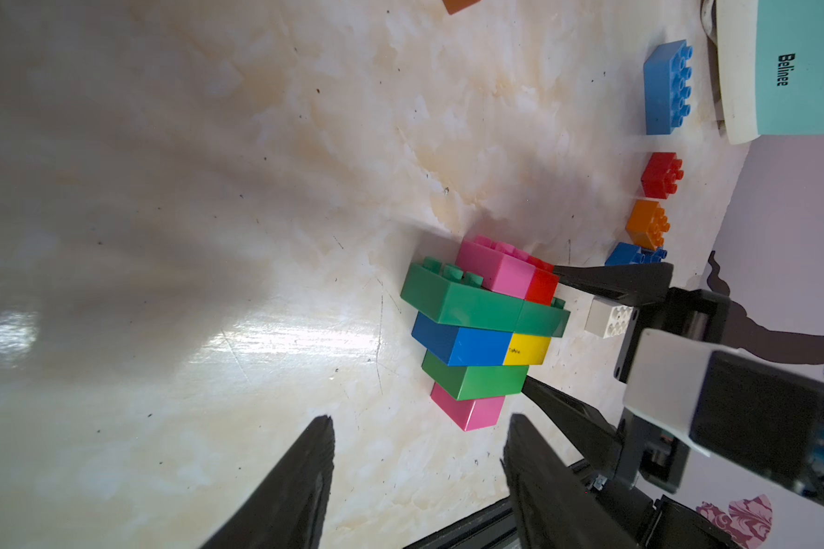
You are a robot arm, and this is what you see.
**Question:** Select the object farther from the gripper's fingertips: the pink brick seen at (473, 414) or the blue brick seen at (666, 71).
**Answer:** the blue brick

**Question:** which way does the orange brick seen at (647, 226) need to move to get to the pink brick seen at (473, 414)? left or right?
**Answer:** left

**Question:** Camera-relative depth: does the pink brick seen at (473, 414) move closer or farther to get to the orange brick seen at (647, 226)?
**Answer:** farther

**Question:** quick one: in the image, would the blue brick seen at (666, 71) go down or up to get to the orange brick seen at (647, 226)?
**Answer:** down

